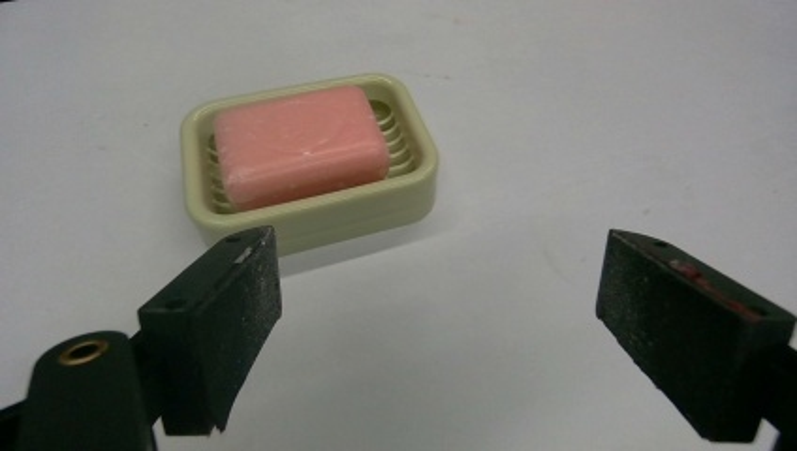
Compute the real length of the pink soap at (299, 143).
roughly 7 centimeters
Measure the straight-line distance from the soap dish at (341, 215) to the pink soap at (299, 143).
roughly 4 centimeters
